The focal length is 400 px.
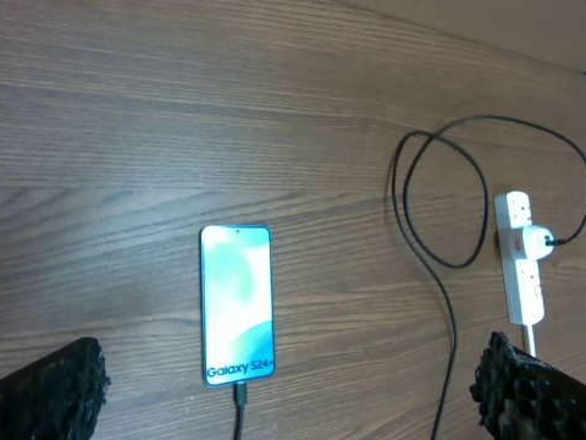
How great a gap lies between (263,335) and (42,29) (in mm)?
357

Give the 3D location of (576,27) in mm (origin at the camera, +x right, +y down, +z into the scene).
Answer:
(466, -316, 638)

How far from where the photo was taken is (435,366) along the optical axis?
0.536m

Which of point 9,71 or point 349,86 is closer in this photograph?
point 9,71

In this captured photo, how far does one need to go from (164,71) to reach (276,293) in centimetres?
26.2

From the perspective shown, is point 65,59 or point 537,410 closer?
point 537,410

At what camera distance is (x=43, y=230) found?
0.344 metres

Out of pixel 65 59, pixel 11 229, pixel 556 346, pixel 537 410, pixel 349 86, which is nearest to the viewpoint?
pixel 537 410

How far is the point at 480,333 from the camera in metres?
0.584

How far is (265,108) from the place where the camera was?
0.457 m

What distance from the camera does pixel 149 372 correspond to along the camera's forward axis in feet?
1.216

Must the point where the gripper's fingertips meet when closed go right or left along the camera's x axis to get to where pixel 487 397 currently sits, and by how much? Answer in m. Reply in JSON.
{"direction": "right", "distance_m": 0.048}

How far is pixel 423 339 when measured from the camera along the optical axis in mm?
530

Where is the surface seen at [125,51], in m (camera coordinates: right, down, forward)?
(-0.165, -0.165, 0.391)

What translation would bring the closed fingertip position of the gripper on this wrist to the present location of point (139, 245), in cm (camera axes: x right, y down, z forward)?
(-14.6, -1.0, 28.3)

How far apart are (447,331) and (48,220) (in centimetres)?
50.3

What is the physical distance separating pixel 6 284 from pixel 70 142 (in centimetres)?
13.2

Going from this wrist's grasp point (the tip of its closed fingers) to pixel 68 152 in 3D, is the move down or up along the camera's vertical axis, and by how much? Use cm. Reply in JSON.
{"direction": "up", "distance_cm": 9.5}

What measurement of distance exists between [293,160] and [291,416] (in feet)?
0.937

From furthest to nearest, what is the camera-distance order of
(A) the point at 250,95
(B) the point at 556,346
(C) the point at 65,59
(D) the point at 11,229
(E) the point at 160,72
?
(B) the point at 556,346
(A) the point at 250,95
(E) the point at 160,72
(C) the point at 65,59
(D) the point at 11,229

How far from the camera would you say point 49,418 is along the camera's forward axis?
78mm

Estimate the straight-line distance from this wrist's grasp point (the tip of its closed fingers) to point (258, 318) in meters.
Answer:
0.331

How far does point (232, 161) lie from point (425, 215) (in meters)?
0.287

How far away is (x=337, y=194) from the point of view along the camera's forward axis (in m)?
0.490

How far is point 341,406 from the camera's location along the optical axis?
0.461 meters

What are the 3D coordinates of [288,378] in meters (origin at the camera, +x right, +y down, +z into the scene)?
(-0.005, 0.174, 0.435)

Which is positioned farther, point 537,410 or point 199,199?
point 199,199
